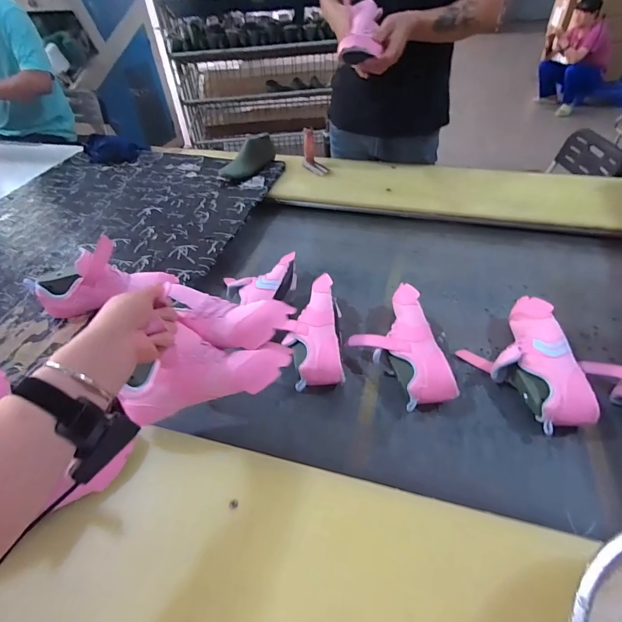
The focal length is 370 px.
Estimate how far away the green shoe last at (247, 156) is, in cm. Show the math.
Edges: (220, 177), (269, 136)
Real size ~ 20.5 cm
Size in the image = sqrt((269 - 220)**2 + (177 - 136)**2) = 64 px
Depth = focal length * real size / size in the image = 370 * 20.5 / 64 = 118.5 cm
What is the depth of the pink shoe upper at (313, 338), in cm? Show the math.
Edges: (321, 274), (329, 385)
Real size ~ 21.6 cm
Size in the image = sqrt((329 - 321)**2 + (385 - 274)**2) = 111 px
Depth = focal length * real size / size in the image = 370 * 21.6 / 111 = 72.0 cm
